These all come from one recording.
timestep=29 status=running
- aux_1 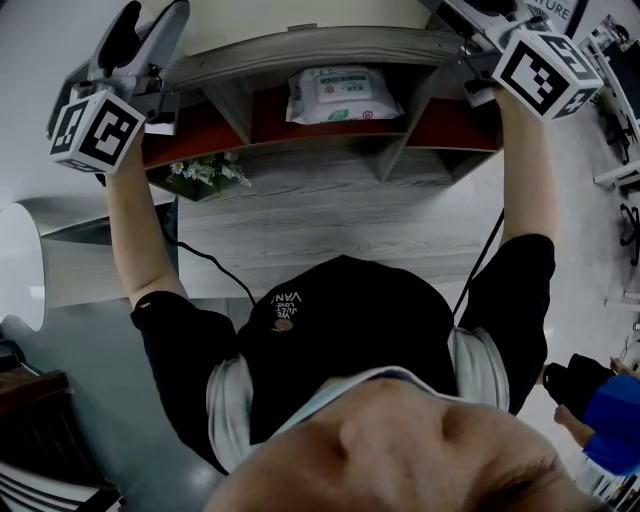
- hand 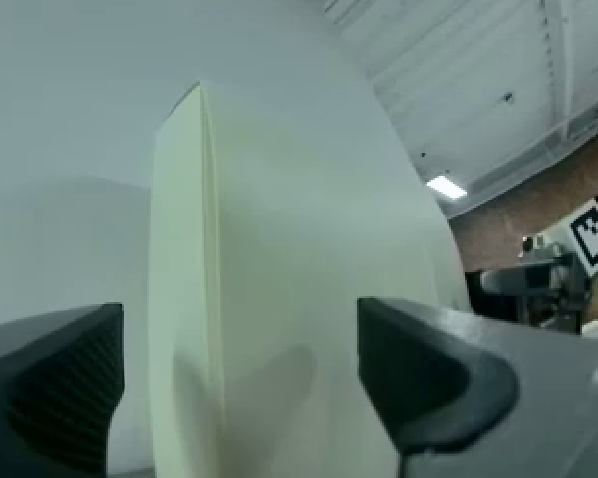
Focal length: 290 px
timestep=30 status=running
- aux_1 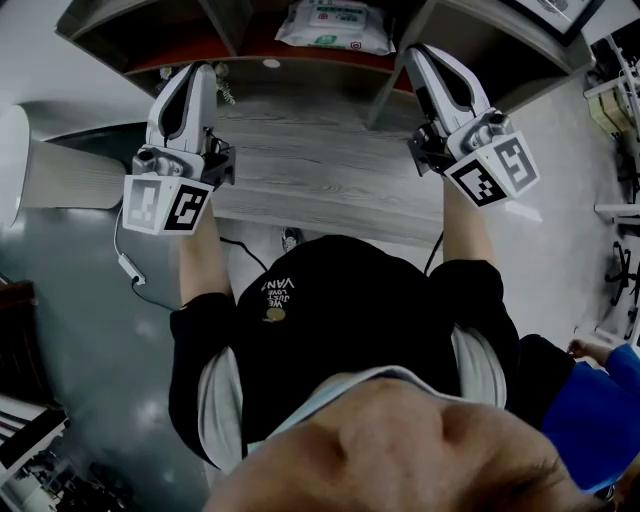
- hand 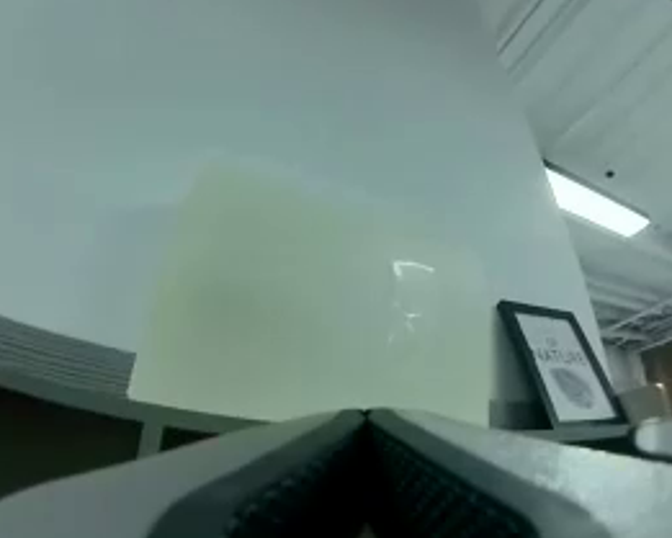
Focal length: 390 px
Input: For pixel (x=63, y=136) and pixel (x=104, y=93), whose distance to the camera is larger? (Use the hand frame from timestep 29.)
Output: Pixel (x=104, y=93)
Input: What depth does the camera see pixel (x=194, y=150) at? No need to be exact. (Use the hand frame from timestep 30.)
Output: 0.47 meters
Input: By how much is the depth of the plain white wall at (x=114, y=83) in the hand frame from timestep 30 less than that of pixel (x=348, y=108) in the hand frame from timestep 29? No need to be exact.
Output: 0.13 meters
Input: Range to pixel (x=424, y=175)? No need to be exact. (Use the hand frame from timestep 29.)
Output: 3.98 meters
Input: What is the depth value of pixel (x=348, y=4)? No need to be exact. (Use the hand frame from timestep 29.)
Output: 1.34 meters
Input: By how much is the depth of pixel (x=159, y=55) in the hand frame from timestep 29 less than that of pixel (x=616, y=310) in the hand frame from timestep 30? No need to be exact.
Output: 3.64 meters
